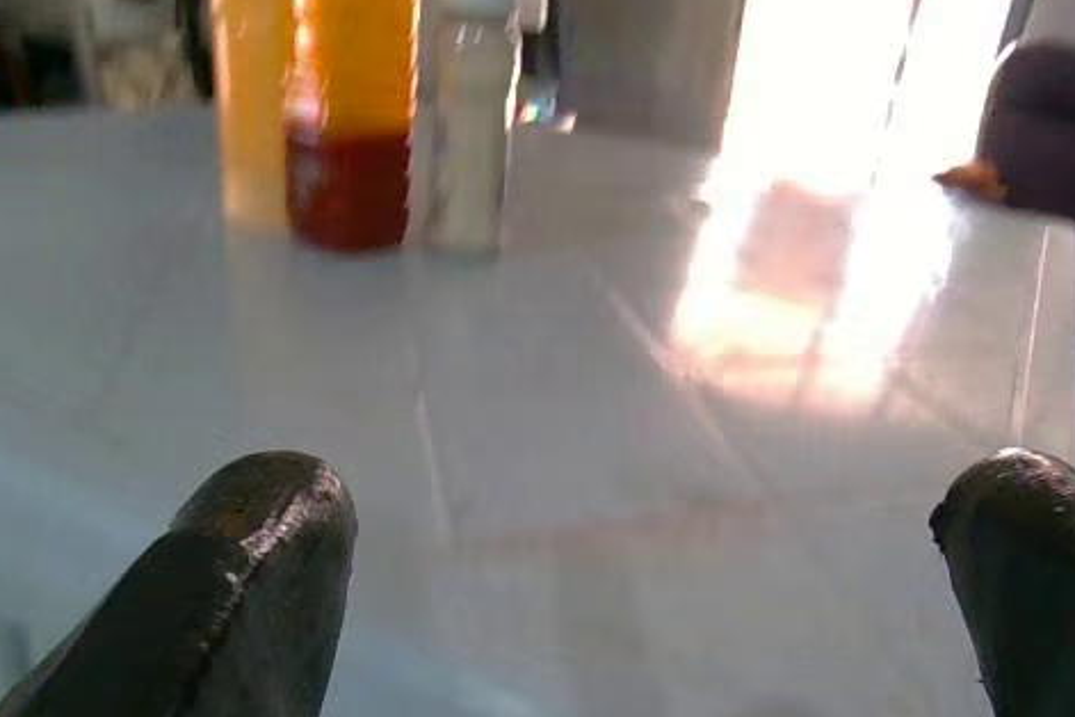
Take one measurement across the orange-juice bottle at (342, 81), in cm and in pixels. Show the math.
Physical size ≈ 5.9 cm
Endpoints: (289, 80), (414, 84)
Size in pixels = sqrt((414 - 289)^2 + (84 - 80)^2) = 125 px
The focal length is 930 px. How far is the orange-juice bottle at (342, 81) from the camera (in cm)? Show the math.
Distance = focal length * physical size / size in pixels = 930 * 5.9 / 125 = 43.9 cm
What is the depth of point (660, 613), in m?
0.221
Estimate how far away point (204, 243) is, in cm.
45.2
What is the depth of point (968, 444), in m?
0.320
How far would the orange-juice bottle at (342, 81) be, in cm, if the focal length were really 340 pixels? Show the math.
Distance = focal length * physical size / size in pixels = 340 * 5.9 / 125 = 16.0 cm
